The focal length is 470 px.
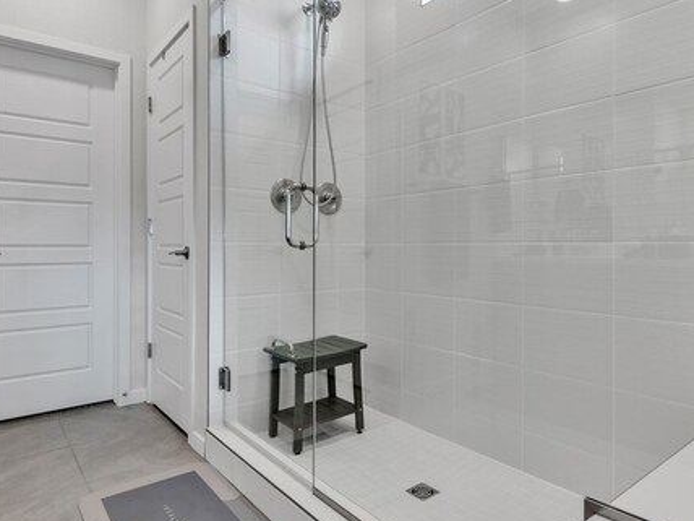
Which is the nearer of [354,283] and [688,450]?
[688,450]

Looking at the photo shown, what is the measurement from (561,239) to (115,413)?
8.33 feet

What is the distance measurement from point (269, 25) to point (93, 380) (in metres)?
2.24

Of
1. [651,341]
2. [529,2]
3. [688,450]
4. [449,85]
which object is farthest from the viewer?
[449,85]

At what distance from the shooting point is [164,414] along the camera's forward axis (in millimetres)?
2738

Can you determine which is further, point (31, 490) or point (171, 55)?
point (171, 55)

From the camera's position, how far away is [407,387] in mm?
2267

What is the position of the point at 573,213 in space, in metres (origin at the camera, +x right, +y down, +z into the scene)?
(0.81, -0.17, 1.65)

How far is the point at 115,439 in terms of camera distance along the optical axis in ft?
7.95

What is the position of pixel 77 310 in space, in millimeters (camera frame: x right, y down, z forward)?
(-1554, 285, 2841)

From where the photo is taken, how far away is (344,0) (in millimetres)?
2278

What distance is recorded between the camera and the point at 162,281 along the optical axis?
2.75 m

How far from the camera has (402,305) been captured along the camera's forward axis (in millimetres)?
2310

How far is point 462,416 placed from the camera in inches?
80.5

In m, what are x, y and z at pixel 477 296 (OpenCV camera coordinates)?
(0.56, 0.15, 2.00)

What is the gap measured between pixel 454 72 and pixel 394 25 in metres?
0.47

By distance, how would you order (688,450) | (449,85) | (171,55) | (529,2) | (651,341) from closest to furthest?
(688,450) → (651,341) → (529,2) → (449,85) → (171,55)

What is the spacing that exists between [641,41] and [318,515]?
181cm

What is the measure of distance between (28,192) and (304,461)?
6.93 ft

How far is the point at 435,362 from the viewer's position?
2181 millimetres

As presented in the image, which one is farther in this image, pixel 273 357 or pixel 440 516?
pixel 273 357

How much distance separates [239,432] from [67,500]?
642mm

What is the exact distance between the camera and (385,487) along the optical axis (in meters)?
1.69
